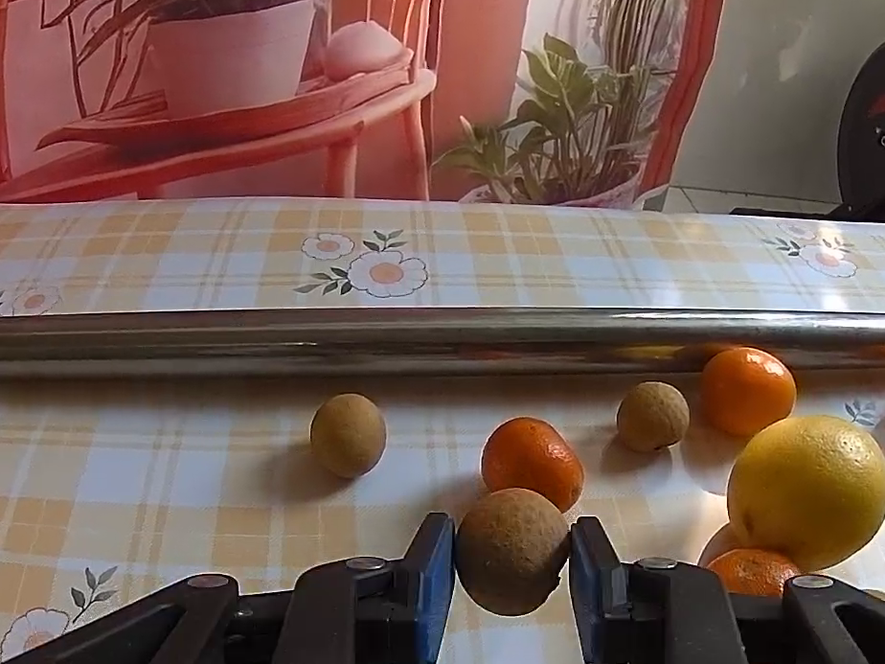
Check whether the width of the small brown fruit @ x=348, y=433 is under 0.54 inches.
no
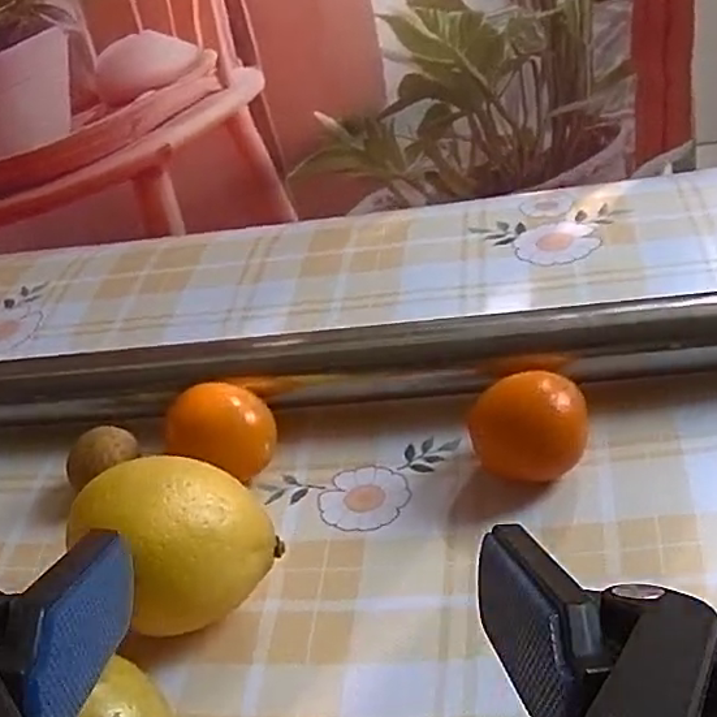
Check whether the width of the small orange @ x=527, y=428 is under 3 inches.
yes
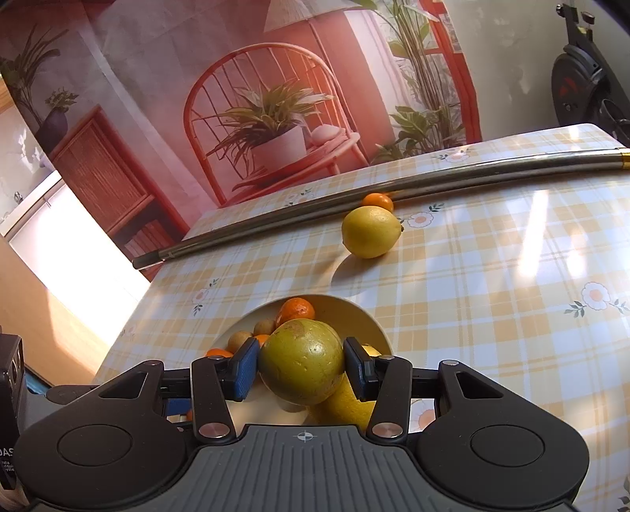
Check whether the width of the lemon @ x=370, y=230 is under 5 inches.
yes
